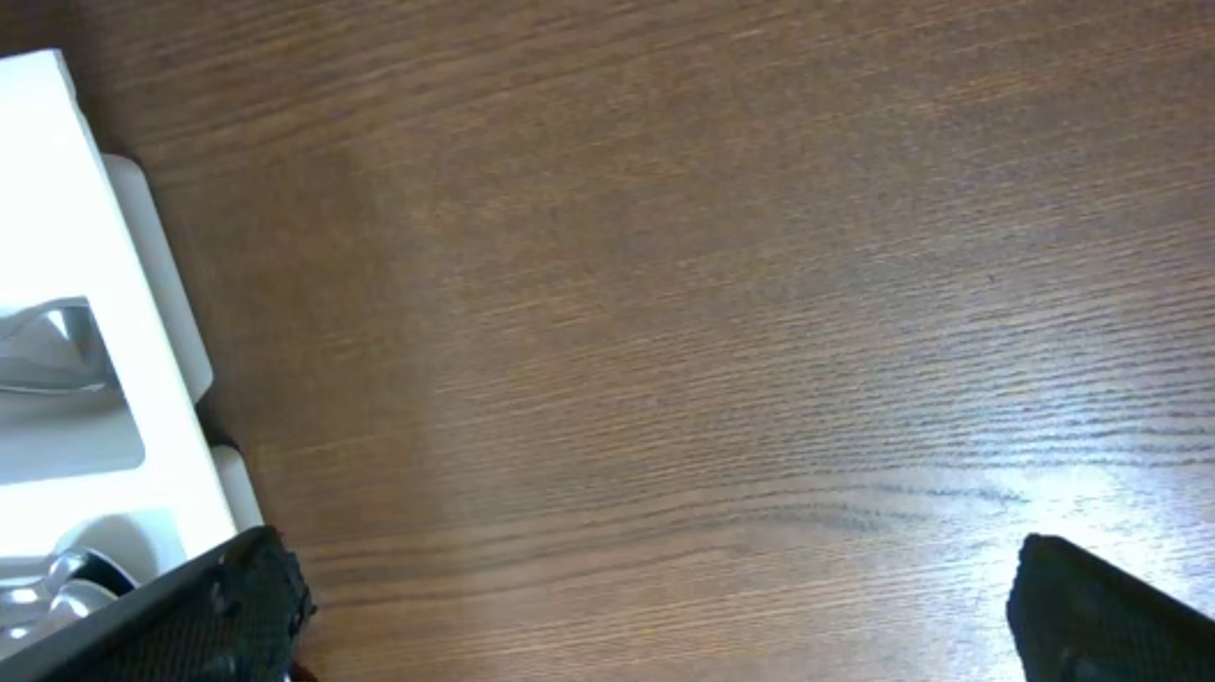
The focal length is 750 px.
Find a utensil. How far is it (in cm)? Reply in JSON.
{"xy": [28, 351], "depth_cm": 25.8}
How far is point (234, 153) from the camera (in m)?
0.240
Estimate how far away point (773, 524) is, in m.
0.261
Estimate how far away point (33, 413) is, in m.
0.263
